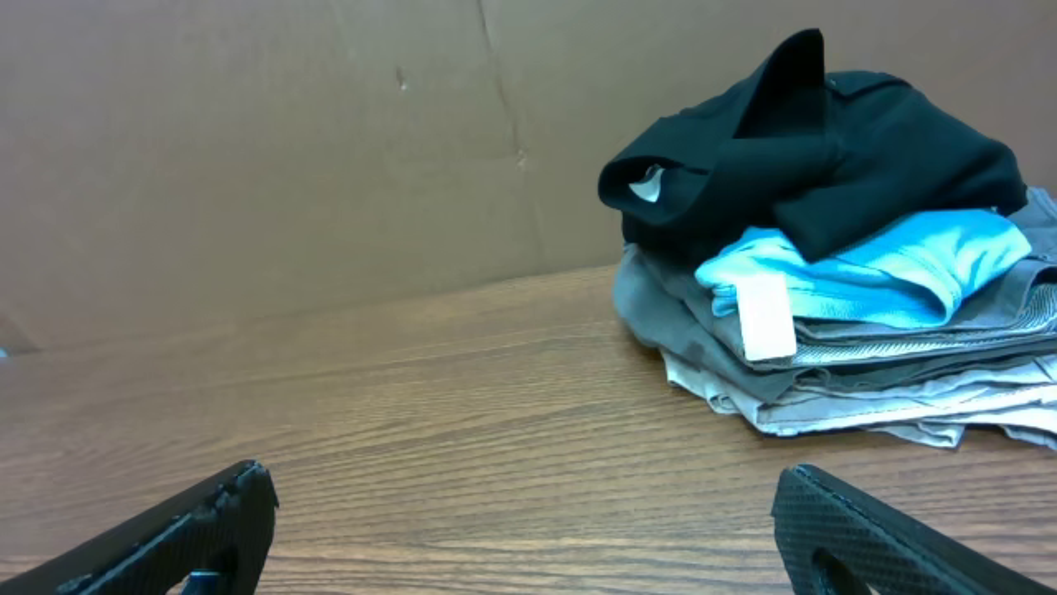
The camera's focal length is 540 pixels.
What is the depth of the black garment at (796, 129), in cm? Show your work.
Physical span ≈ 13.3 cm
Edge pixels: (777, 47), (827, 255)
Span in pixels = sqrt((827 - 777)^2 + (255 - 47)^2) = 214 px
Distance = focal length * physical span / span in pixels = 540 * 13.3 / 214 = 33.6 cm
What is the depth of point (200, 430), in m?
0.505
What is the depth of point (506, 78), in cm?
55.4
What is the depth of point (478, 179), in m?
0.609
